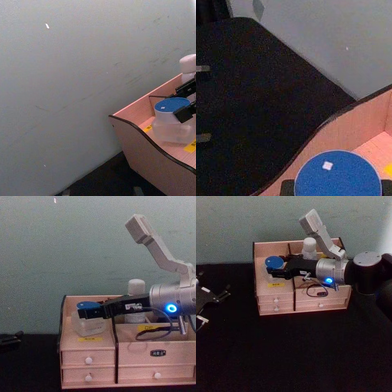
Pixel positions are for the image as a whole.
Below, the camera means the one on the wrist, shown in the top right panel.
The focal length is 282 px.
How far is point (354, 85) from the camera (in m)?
0.465
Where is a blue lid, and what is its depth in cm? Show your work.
Position in the image: (337, 189)
Endpoints: (294, 193), (381, 188)
Size in the image = sqrt((381 - 294)**2 + (193 - 188)**2) = 87 px
True size ~ 4.6 cm
Distance from the camera = focal length * true size / size in the image = 282 * 4.6 / 87 = 14.9 cm
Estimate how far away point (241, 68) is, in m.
0.546
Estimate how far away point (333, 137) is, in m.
0.241
